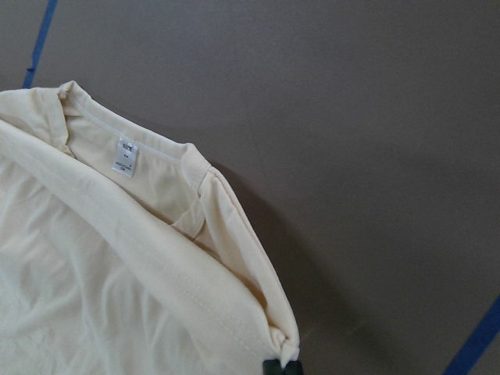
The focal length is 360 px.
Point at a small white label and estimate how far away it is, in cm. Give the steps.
Location: (126, 156)
Opposite edges: (122, 173), (130, 142)
Span in pixels = √((130 − 122)² + (173 − 142)²) = 32 px
Actual span ≈ 2.4 cm
Distance = focal length × actual span ÷ span in pixels = 360 × 2.4 ÷ 32 = 27.0 cm
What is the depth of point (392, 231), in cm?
21.7
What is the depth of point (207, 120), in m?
0.261
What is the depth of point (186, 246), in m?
0.231
